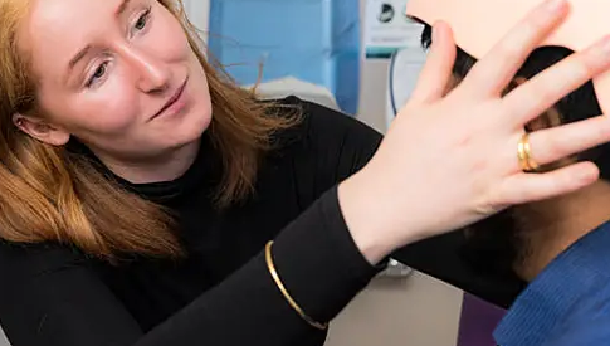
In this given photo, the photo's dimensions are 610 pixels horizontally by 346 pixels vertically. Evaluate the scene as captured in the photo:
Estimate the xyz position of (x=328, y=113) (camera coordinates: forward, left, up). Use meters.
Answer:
(1.29, -0.03, 0.08)

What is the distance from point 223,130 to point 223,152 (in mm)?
30

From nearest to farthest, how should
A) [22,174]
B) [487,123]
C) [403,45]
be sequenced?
[487,123]
[22,174]
[403,45]

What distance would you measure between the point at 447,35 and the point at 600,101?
0.12m

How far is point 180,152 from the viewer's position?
3.81 ft

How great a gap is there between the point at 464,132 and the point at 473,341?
27.7 inches

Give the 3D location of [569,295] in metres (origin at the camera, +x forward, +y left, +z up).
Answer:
(0.75, -0.20, -0.09)

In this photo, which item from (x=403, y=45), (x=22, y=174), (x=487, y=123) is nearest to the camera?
(x=487, y=123)

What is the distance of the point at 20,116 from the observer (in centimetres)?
108

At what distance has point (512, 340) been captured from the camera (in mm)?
788

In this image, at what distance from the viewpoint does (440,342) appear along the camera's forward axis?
1.96 m

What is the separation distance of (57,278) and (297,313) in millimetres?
360

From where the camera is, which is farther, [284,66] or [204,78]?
[284,66]

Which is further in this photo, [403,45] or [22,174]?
[403,45]

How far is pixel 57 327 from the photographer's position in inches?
35.5

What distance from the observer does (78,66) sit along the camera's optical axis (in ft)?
3.25

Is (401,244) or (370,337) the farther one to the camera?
(370,337)

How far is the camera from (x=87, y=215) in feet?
3.57

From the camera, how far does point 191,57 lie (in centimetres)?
108

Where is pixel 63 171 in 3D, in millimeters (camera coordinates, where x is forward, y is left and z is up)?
(1106, 293, 1)

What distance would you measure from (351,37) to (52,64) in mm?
1085

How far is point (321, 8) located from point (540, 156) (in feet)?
4.50

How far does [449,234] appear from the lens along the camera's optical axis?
3.46ft
